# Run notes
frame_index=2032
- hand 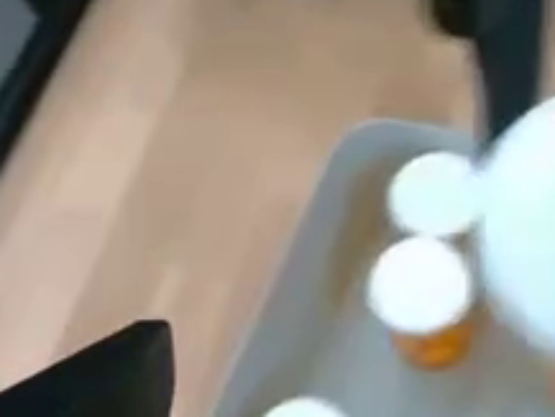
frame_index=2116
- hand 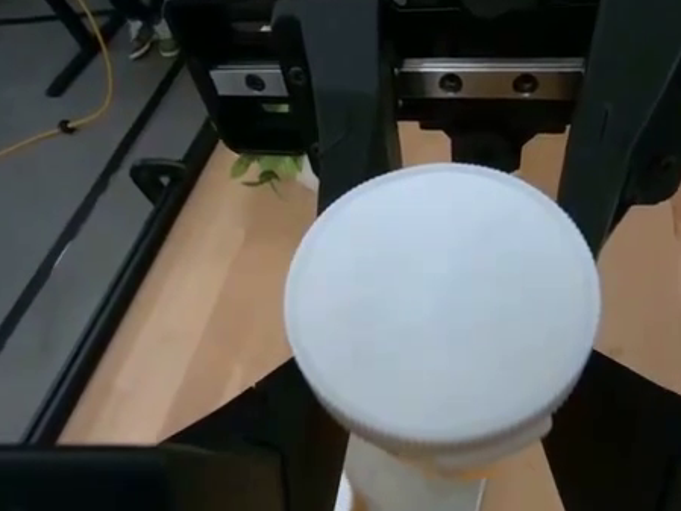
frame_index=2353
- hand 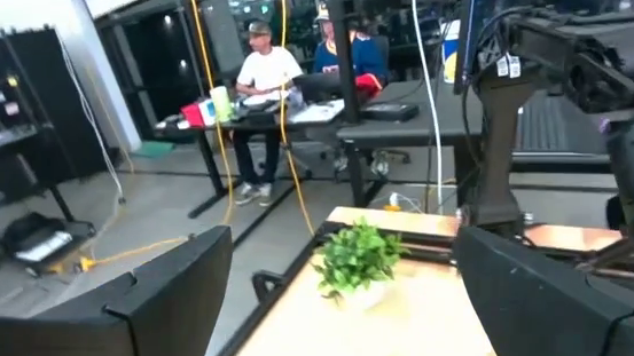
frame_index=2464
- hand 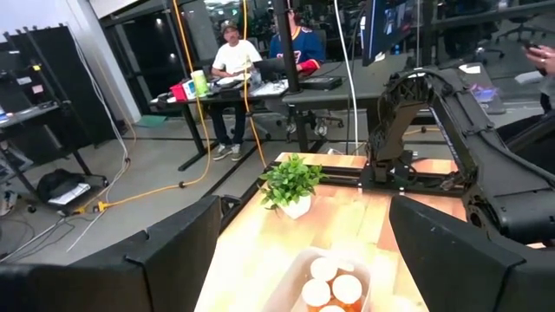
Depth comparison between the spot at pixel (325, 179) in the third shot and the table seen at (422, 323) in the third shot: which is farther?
the spot at pixel (325, 179) in the third shot

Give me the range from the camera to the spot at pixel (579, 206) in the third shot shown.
around 2.268 m

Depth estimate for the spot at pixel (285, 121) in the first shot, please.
around 0.526 m

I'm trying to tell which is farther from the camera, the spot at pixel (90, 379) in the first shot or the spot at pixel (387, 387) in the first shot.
the spot at pixel (387, 387) in the first shot

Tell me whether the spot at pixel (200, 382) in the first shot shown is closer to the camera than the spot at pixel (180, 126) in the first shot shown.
yes

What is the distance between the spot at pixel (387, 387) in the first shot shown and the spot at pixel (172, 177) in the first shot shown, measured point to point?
around 0.195 m

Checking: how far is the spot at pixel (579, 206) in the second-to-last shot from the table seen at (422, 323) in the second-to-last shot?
around 2.163 m

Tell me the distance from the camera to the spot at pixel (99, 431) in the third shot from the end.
around 0.458 m

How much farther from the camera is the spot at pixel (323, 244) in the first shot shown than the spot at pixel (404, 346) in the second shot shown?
0.399 m

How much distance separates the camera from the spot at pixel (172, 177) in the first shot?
around 0.526 m

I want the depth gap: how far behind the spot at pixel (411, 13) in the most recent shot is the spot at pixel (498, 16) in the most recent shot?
around 1.995 m

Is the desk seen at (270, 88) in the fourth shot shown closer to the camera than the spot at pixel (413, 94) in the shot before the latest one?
no

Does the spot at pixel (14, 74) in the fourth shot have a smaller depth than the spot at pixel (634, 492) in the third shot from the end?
no

